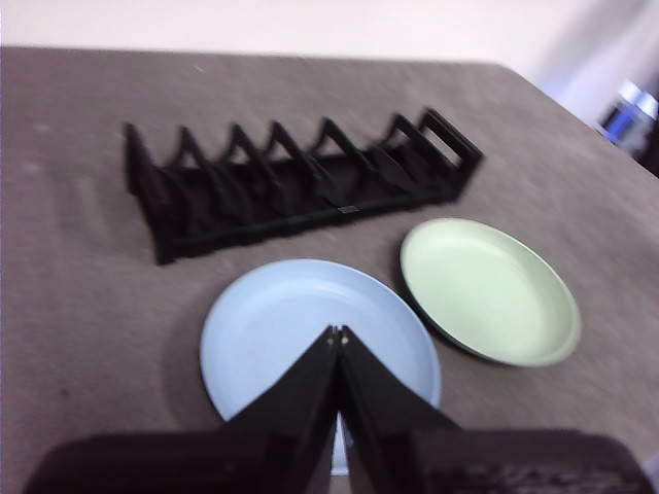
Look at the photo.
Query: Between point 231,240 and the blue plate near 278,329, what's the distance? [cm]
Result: It comes to 10.5 centimeters.
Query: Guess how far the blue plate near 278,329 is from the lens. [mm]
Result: It's roughly 415 millimeters from the lens.
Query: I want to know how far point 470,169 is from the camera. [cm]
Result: The depth is 59.3 centimeters.
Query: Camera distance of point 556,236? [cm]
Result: About 64.3 centimeters from the camera.
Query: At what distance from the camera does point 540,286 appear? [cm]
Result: The depth is 55.3 centimeters.
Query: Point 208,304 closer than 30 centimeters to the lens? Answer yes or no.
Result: no
